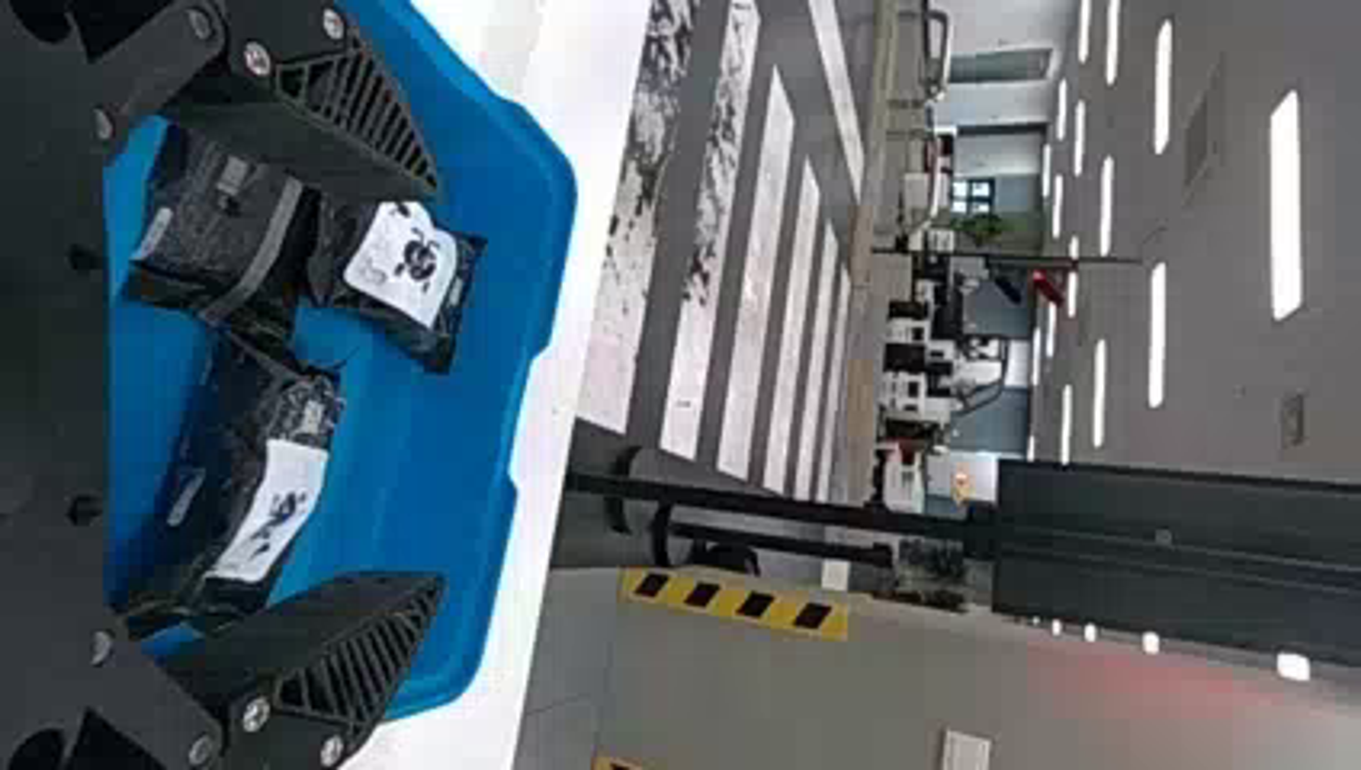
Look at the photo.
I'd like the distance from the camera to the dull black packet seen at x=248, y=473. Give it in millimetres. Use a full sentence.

The depth of the dull black packet seen at x=248, y=473 is 276 millimetres.

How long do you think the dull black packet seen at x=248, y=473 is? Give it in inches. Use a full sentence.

The object referred to as the dull black packet seen at x=248, y=473 is roughly 4.5 inches long.

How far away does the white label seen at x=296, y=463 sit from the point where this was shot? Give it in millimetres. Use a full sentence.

In this image, the depth of the white label seen at x=296, y=463 is roughly 298 millimetres.

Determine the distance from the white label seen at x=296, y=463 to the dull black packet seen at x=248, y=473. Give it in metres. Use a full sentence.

The dull black packet seen at x=248, y=473 lies at a distance from the white label seen at x=296, y=463 of about 0.023 metres.

